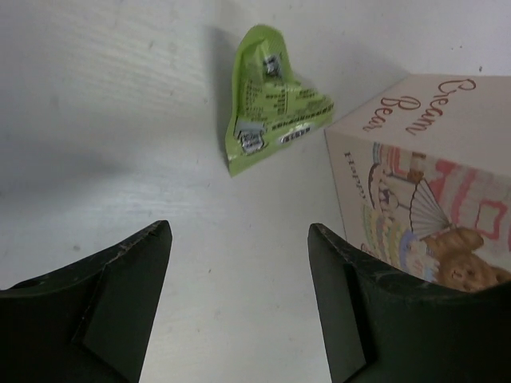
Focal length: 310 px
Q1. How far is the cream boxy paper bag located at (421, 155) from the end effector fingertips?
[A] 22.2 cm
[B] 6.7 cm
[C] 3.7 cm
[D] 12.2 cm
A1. D

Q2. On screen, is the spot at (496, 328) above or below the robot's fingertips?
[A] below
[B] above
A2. A

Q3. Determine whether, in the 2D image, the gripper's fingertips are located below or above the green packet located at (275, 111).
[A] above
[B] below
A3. B

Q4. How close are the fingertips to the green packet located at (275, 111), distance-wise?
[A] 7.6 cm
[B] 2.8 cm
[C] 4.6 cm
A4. A

